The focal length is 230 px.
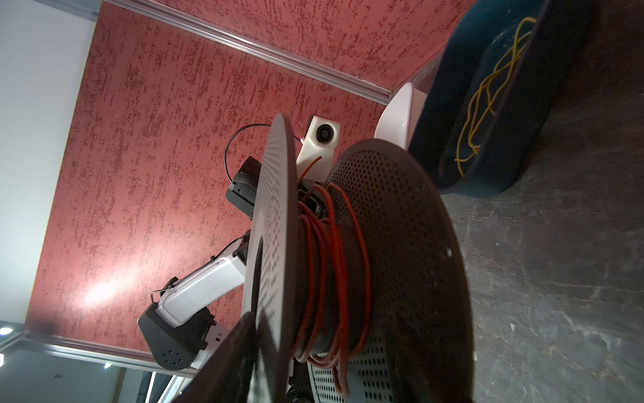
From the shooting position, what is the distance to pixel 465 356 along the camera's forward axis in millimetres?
76

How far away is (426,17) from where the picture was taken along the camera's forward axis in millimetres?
464

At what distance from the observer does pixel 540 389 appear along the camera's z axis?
194 millimetres

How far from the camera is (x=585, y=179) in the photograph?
19.9cm

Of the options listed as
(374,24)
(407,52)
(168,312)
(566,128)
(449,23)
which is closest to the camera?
(566,128)

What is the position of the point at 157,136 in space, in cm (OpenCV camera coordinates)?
(-51.4, -17.7, 72.3)

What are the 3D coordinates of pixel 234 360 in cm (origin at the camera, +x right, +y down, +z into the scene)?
(-2.6, 4.7, 7.0)

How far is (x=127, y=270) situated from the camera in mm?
734

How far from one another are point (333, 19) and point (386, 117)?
0.819ft

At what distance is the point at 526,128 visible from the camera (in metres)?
0.24

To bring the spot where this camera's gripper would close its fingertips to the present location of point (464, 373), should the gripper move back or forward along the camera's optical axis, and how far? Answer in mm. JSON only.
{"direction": "back", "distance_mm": 19}

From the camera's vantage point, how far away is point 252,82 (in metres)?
0.75

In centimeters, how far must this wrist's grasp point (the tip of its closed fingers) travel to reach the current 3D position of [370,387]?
5.1

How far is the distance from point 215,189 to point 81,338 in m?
0.61

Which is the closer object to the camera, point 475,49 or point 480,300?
point 480,300

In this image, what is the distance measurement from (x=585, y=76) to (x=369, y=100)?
632 millimetres

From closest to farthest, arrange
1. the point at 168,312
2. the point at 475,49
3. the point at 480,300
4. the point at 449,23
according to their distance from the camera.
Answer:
the point at 480,300
the point at 475,49
the point at 168,312
the point at 449,23

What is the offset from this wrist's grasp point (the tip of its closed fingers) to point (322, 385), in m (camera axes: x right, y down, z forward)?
(0.004, 0.078, 0.069)

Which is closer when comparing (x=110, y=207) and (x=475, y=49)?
(x=475, y=49)

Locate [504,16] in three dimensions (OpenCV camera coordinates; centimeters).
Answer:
(25.1, -22.5, 30.4)

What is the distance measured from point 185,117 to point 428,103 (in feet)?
2.34

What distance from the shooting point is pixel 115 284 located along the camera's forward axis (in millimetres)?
731

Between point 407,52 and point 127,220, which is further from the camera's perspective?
point 127,220

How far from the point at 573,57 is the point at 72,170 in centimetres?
111.6

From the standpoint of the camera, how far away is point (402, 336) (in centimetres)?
7.7

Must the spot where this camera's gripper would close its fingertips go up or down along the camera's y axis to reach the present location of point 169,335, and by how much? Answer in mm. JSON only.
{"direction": "down", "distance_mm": 164}

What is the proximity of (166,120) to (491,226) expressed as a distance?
0.87 metres
